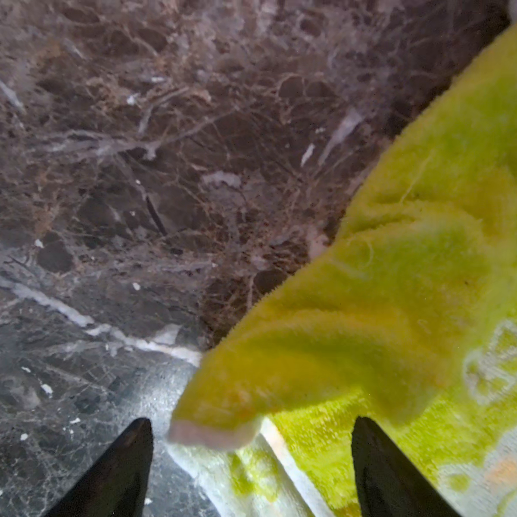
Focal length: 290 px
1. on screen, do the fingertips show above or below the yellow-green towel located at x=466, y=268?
Below.
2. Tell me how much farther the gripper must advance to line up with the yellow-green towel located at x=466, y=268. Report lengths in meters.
0.027 meters.
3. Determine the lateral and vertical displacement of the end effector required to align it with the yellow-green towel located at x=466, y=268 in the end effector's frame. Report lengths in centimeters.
7.5 centimeters to the right, 4.2 centimeters up.
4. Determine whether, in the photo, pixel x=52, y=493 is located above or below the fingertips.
Below.
